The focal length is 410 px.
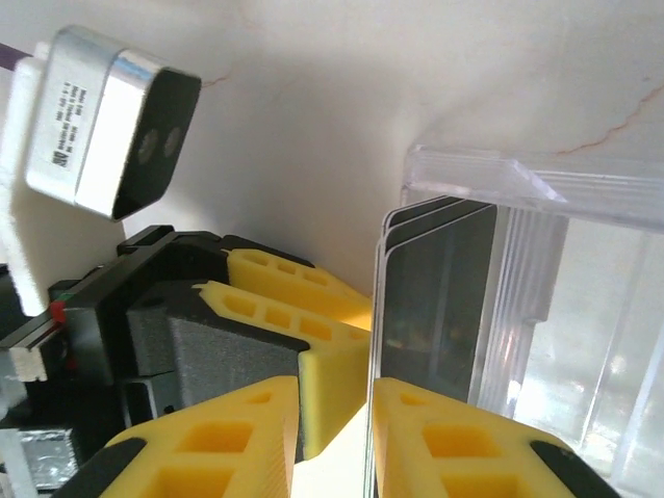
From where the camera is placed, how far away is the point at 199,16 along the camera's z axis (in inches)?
6.69

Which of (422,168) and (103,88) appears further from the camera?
(422,168)

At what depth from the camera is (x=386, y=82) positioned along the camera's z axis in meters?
0.14

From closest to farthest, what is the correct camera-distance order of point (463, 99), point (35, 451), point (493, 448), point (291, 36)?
point (493, 448), point (35, 451), point (463, 99), point (291, 36)

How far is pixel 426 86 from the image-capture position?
5.08 inches

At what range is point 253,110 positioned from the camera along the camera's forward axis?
169 mm

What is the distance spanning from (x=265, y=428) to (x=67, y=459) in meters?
0.06

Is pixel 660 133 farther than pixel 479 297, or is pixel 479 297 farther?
pixel 479 297

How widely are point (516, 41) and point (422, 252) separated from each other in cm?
6.7

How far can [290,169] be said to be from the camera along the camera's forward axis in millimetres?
167

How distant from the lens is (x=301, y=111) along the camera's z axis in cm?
15.6

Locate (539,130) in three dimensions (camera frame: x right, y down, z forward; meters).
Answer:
(0.059, -0.034, 0.115)

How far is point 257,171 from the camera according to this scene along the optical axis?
0.579ft

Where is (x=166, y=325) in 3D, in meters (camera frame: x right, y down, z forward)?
(-0.043, 0.020, 0.106)

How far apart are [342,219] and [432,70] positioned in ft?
0.20

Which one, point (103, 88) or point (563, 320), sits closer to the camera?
point (103, 88)

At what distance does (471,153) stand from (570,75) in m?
0.03

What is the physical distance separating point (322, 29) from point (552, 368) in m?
0.14

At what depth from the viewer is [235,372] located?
0.11 m

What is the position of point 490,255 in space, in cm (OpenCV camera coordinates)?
(5.0, 0.2, 12.9)

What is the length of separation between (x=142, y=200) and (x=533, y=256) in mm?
119

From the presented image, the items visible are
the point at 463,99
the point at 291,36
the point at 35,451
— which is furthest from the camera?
the point at 291,36

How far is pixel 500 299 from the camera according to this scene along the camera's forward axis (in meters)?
0.14
